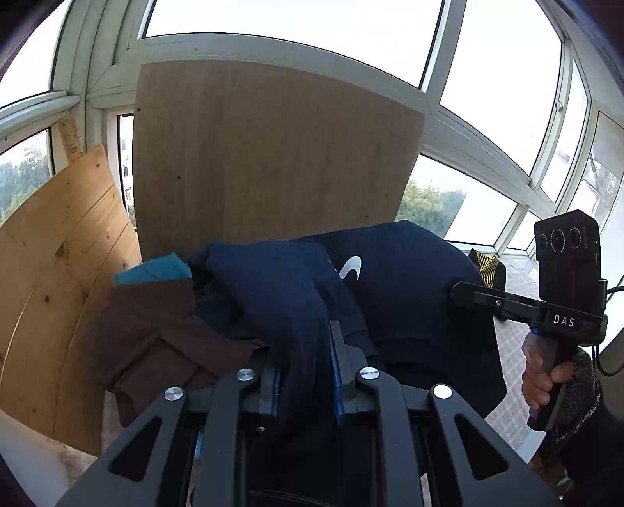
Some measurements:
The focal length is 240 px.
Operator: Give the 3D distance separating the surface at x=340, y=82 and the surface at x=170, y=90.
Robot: I get 28.4 cm.
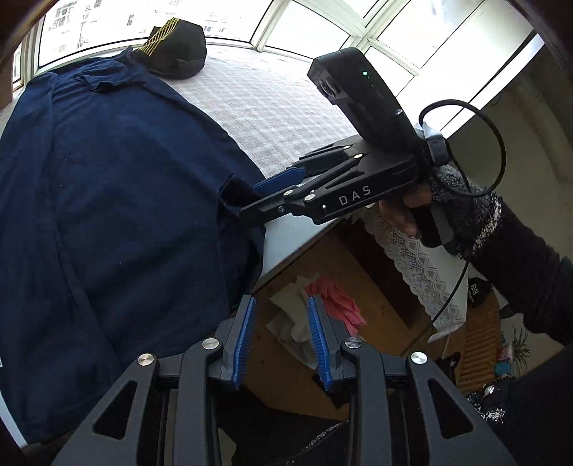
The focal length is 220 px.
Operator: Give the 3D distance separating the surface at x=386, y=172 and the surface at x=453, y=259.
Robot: I get 94.9 cm.
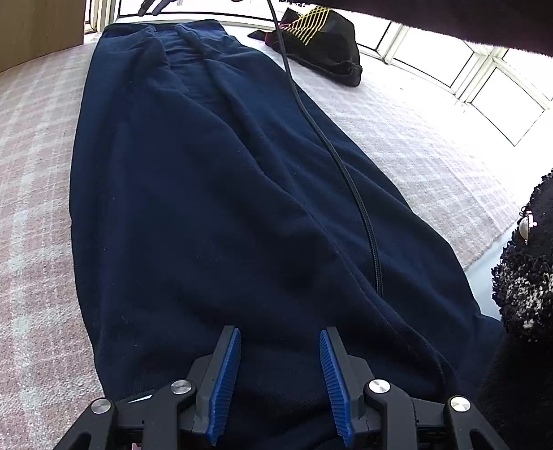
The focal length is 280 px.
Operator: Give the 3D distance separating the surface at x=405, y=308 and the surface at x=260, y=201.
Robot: I get 10.4 cm.
